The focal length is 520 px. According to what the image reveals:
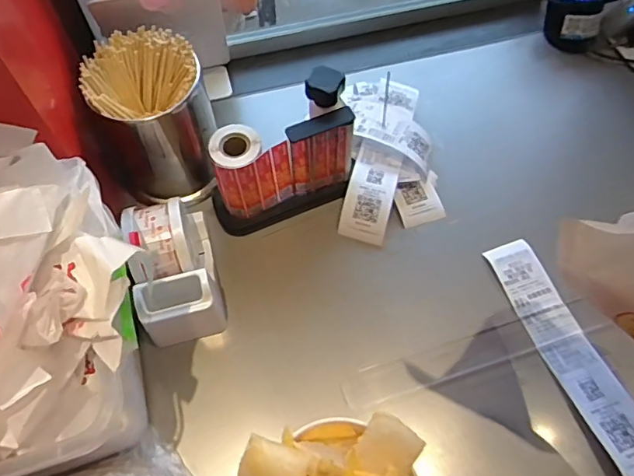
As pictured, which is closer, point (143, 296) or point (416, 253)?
point (143, 296)

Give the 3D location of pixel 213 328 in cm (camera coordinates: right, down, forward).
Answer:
(-11.6, 9.8, 57.6)

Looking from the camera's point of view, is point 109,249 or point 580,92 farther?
point 580,92

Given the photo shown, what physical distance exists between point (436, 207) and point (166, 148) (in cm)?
33.5

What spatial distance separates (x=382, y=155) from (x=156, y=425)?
1.327 ft

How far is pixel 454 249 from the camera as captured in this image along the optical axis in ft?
2.089

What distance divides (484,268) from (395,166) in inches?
6.34

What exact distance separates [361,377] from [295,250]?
0.180 meters

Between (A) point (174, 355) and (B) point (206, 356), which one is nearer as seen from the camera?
(A) point (174, 355)

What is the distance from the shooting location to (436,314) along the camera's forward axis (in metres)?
0.622

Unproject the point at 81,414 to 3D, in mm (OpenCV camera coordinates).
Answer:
(-187, 138, 411)

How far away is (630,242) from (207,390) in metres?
0.527

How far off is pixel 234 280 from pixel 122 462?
264mm

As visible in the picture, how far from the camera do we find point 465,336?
1.967ft

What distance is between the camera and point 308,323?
68.8 centimetres

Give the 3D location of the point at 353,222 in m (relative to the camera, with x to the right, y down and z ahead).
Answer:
(0.043, -0.021, 0.632)

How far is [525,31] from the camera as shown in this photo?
2.682 ft

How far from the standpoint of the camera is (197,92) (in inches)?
22.02

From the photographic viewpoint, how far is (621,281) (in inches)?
11.77

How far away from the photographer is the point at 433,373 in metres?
0.602

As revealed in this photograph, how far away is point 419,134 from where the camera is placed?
65.3 cm

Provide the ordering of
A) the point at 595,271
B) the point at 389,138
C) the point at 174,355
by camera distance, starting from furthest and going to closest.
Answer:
the point at 389,138 → the point at 174,355 → the point at 595,271

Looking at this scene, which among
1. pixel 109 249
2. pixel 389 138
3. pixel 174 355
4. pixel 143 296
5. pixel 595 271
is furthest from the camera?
pixel 389 138
